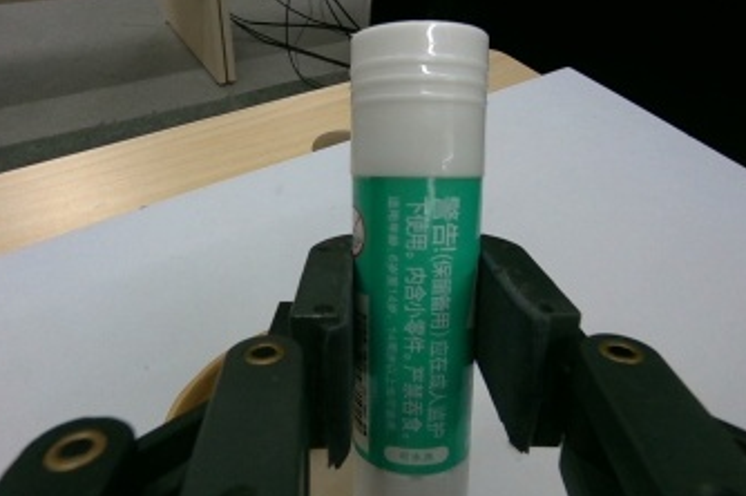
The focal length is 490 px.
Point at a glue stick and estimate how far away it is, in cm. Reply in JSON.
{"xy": [416, 59], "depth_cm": 7.6}
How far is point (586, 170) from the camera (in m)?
0.35
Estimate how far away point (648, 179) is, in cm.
35.6
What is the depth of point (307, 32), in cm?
193.5
